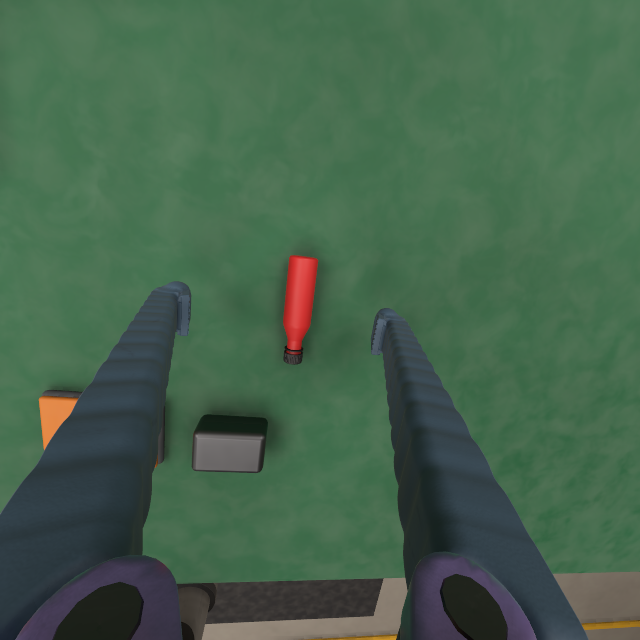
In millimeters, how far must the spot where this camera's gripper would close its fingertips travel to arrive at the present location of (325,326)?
80

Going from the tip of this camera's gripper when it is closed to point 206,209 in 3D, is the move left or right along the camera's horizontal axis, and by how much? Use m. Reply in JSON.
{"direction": "left", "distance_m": 0.092}

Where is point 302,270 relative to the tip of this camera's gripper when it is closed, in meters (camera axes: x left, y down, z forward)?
(-0.017, -0.052, 0.010)

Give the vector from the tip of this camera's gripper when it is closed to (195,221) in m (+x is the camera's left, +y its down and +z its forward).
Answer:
(0.105, -0.109, 0.016)

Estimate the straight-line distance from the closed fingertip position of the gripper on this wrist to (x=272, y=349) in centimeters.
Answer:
8.2

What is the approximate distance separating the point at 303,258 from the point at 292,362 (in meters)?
0.127

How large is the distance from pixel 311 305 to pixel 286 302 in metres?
0.030

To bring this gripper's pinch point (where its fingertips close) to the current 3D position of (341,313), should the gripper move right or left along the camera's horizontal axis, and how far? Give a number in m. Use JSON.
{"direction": "right", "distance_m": 0.065}

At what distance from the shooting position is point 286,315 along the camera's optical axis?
329mm

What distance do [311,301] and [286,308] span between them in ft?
0.101

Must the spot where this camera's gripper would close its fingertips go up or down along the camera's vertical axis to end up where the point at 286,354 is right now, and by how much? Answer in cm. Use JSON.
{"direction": "down", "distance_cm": 4.6}

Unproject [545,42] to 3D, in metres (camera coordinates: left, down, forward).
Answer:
(-0.253, -0.312, 0.312)

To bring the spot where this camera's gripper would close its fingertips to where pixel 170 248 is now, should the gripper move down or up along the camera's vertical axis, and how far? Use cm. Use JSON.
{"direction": "up", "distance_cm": 7.9}

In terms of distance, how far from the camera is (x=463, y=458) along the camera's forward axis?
0.085 meters

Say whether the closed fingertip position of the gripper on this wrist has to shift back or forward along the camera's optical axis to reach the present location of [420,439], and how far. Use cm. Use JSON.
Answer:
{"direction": "back", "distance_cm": 20.7}

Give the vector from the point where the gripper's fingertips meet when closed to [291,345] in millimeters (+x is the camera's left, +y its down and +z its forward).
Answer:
(-2, 35, 40)

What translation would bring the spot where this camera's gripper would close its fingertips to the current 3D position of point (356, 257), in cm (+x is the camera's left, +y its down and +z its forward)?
(-8.2, -7.5, 4.7)

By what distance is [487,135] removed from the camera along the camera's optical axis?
1.082ft

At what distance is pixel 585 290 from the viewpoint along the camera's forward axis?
15.68 inches

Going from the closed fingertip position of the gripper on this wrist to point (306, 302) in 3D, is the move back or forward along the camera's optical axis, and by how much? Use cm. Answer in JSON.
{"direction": "forward", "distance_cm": 2.2}
